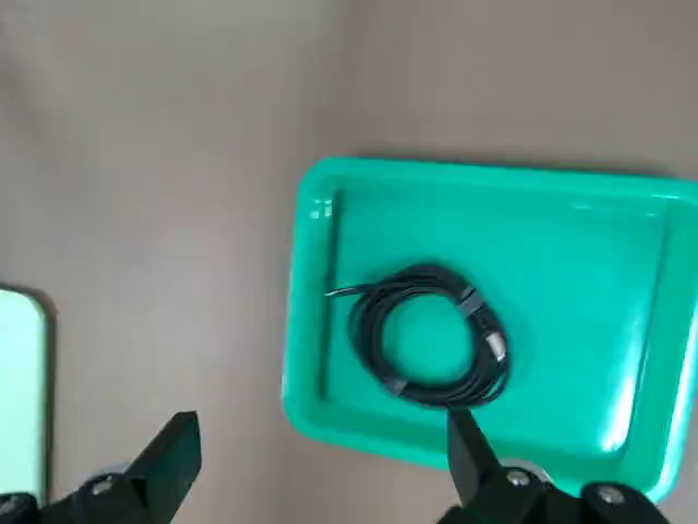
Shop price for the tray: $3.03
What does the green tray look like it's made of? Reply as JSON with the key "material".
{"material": "plastic"}
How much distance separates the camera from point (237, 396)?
Approximately 45.4 cm.
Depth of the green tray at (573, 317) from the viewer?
Approximately 35.9 cm.
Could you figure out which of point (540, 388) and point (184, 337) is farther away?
Point (184, 337).
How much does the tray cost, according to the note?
It costs $3.03.
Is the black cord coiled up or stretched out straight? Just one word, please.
Coiled
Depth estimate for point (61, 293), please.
Approximately 50.4 cm.
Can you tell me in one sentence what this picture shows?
A looped black cable sits in a shiny green tray on a greyish-brown surface, with black gripper fingers at the bottom and part of a pale green object at the left edge.
